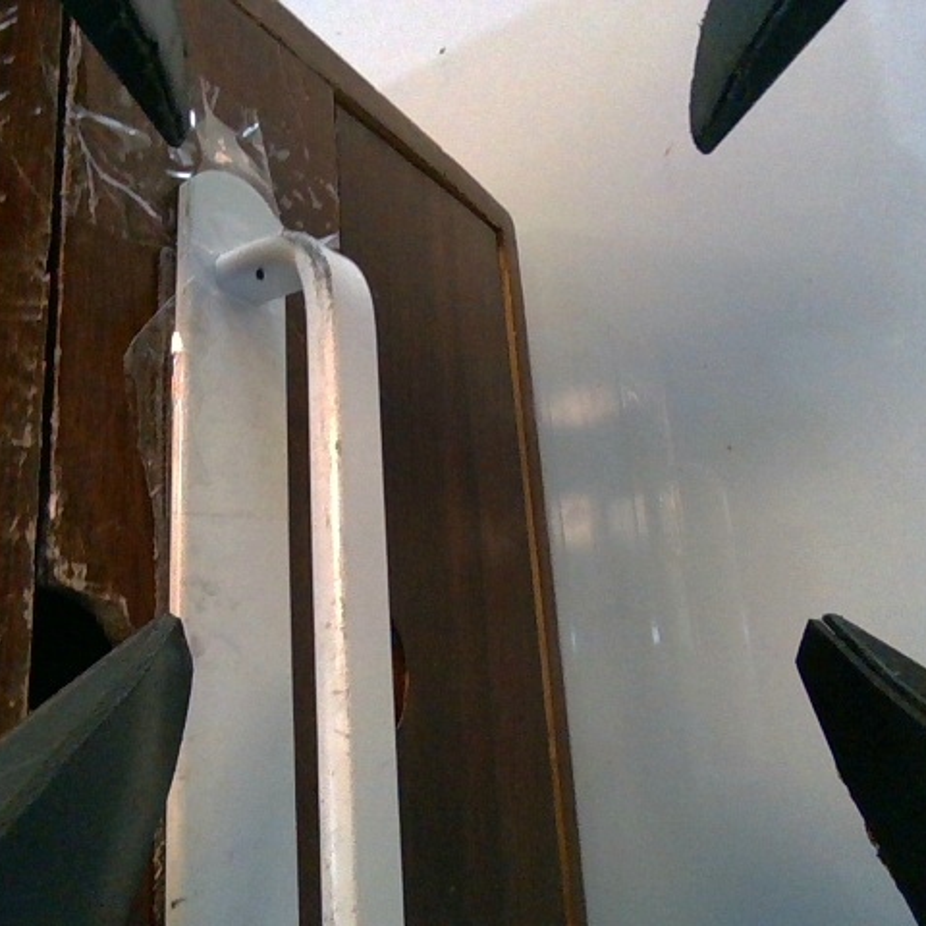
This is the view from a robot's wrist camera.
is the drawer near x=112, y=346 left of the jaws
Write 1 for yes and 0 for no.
1
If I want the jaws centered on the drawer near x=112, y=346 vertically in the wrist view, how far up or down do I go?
21 millimetres up
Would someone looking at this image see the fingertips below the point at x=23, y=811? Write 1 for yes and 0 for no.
0
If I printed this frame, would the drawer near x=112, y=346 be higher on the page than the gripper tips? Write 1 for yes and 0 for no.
1
